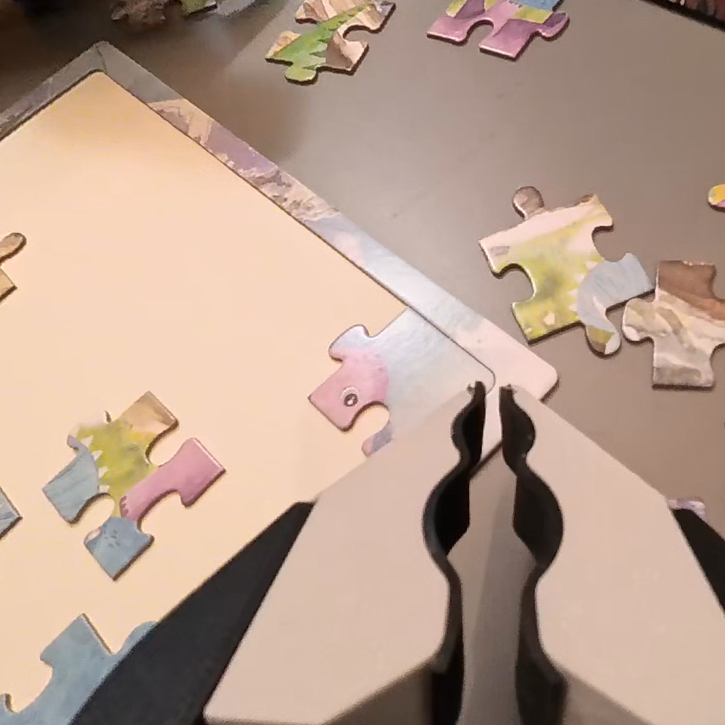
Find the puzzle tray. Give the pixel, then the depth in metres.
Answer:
(516, 359), 0.190 metres

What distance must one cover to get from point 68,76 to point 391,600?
349 millimetres

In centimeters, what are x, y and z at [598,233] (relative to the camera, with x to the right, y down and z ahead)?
(8.3, -4.4, 20.6)

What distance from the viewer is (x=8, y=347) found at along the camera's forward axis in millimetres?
270

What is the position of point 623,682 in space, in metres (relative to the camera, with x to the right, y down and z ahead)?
(0.029, 0.036, 0.059)

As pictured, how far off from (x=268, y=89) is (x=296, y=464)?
182 mm

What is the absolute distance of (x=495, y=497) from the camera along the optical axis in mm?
171

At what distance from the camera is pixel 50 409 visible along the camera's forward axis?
247mm

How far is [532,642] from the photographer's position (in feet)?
0.218

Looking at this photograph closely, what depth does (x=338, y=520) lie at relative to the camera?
0.303ft

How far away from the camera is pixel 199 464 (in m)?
0.212

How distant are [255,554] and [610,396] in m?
0.126

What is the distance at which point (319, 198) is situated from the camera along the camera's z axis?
0.256 meters

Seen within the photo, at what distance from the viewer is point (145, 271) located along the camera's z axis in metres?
0.267
